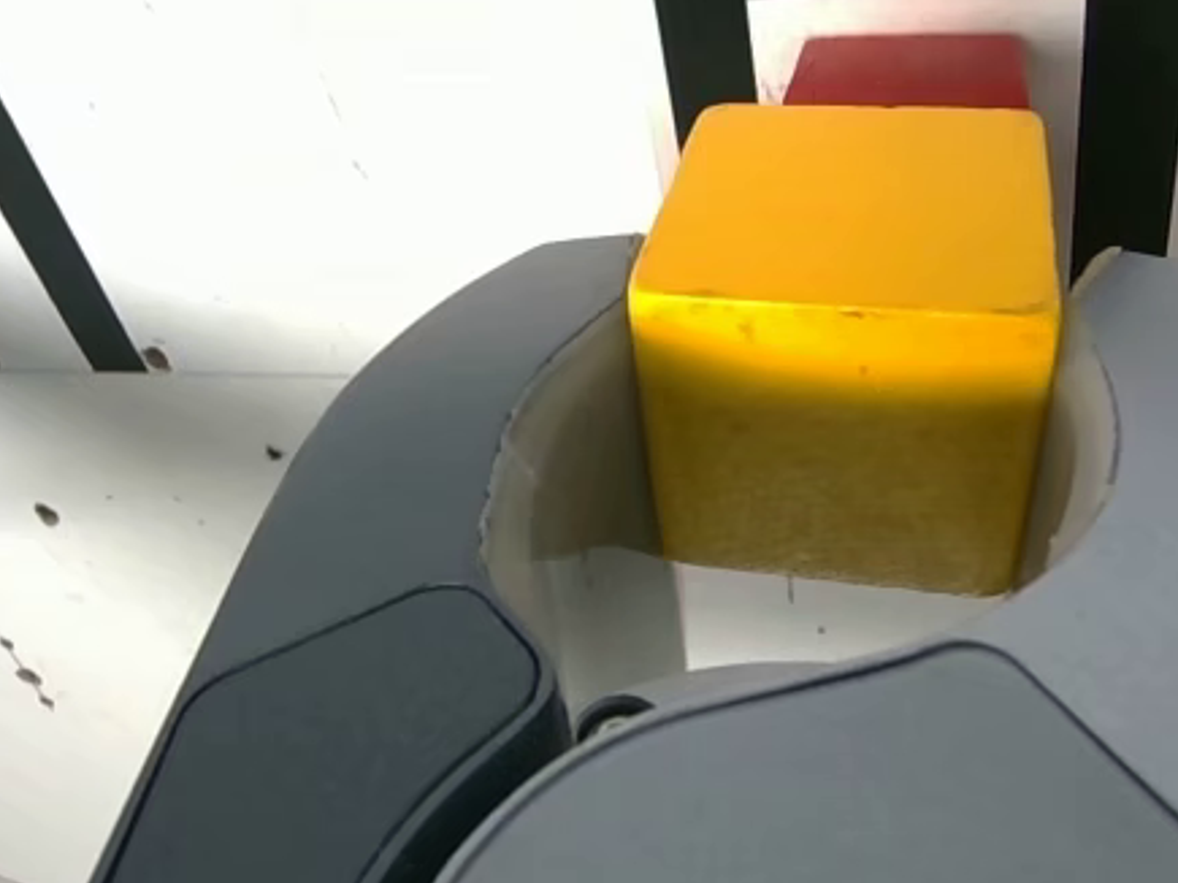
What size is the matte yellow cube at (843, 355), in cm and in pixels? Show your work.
Physical span ~ 5.3 cm
Endpoints: (839, 578), (848, 110)
Apparent span = sqrt((848 - 839)**2 + (578 - 110)**2) = 468 px
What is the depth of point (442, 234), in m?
0.252
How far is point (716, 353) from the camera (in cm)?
10.1
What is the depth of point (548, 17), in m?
0.214
